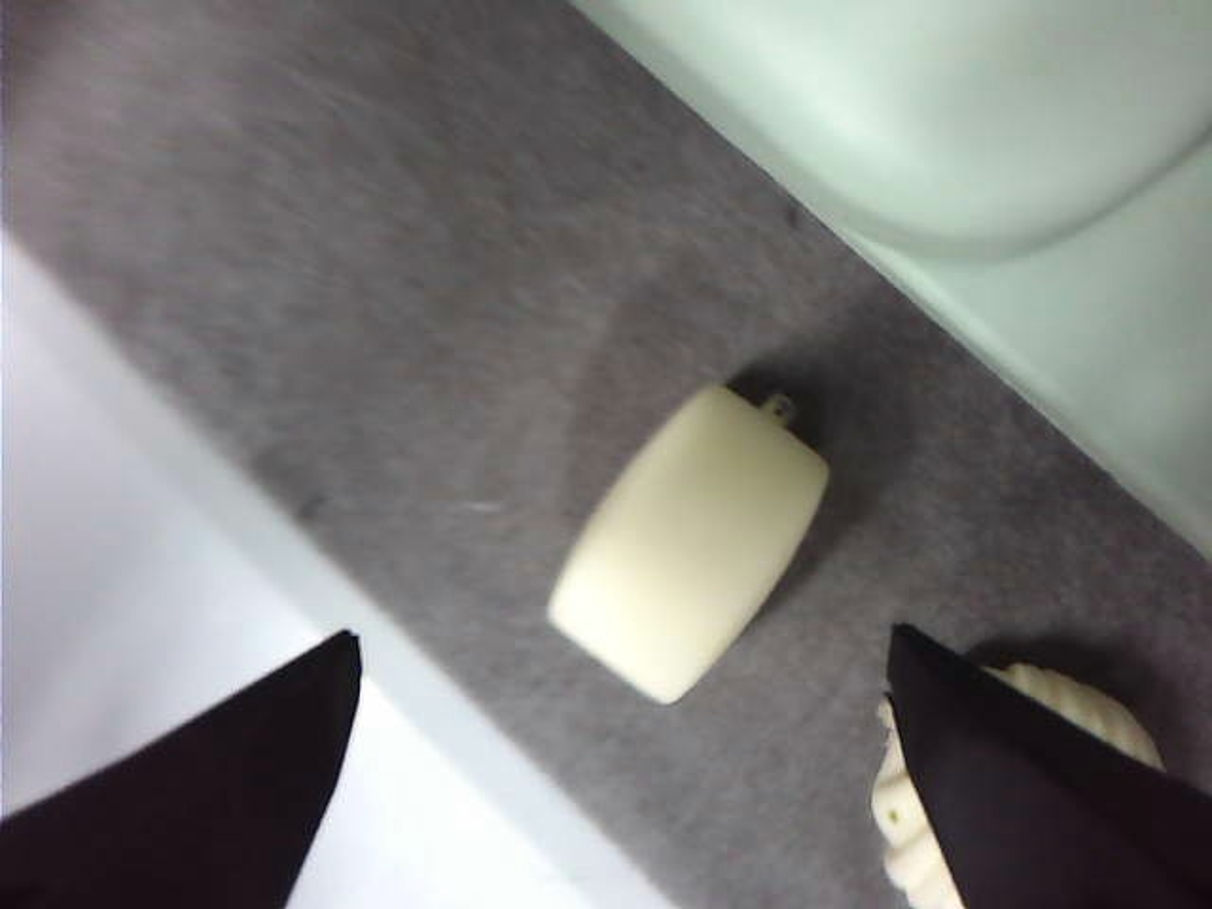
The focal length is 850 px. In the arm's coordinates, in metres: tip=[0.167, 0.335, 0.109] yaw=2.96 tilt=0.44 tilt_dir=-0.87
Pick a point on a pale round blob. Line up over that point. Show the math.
Pale round blob: at (915, 862)
Spot straight below the gripper: (696, 589)
Gap right in the image ≈ 0.041 m
Gap up in the image ≈ -0.059 m
Image right, in the arm's axes = (cos(yaw), sin(yaw)) = (cos(2.96), sin(2.96)) = (-0.984, 0.181)
Image up, in the arm's axes = (-sin(yaw), cos(yaw)) = (-0.181, -0.984)
Move = gap right × image right + gap up × image up = 0.041 × (-0.984, 0.181) + (-0.059) × (-0.181, -0.984) = (-0.030, 0.065) m
New position = tip + move = (0.167, 0.335) + (-0.030, 0.065) = (0.137, 0.400) m
Length of the move = √((-0.030)² + 0.065²) = 0.072 m
Lined up before the move (within 0.02 m)? 0.072 ≥ 0.02, so no
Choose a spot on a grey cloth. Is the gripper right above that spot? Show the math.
Grey cloth: at (423, 247)
Spot straight below the gripper: (696, 589)
Gap right in the image ≈ -0.079 m
Gap up in the image ≈ 0.071 m
Image right, in the arm's axes = (cos(yaw), sin(yaw)) = (cos(2.96), sin(2.96)) = (-0.984, 0.181)
Image up, in the arm's axes = (-sin(yaw), cos(yaw)) = (-0.181, -0.984)
Move = gap right × image right + gap up × image up = -0.079 × (-0.984, 0.181) + 0.071 × (-0.181, -0.984) = (0.065, -0.084) m
New position = tip + move = (0.167, 0.335) + (0.065, -0.084) = (0.232, 0.251) m
Length of the move = √(0.065² + (-0.084)²) = 0.106 m
Lined up (within 0.02 m)? 0.106 ≥ 0.02, so no
